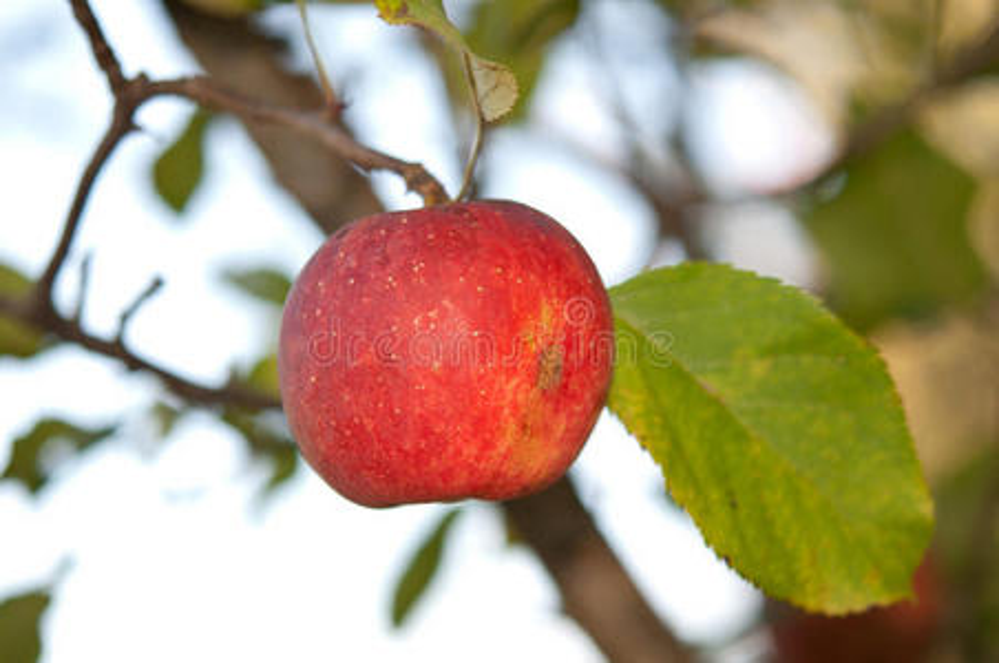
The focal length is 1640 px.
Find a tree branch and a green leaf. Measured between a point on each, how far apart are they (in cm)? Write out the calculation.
Tree branch: pixel (303, 127), depth ≈ 35.3 cm
Green leaf: pixel (774, 432), depth ≈ 37.4 cm
Offset across the image ≈ 12.4 cm
Depth offset = 37.4 - 35.3 = 2.1 cm
Distance = √(offset across the image² + depth offset²) = √(12.4² + 2.1²) = 12.6 cm
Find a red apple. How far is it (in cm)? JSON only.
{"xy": [447, 352], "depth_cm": 33.3}
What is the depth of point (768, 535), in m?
0.366
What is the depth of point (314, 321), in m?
0.341
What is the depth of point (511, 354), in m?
0.336
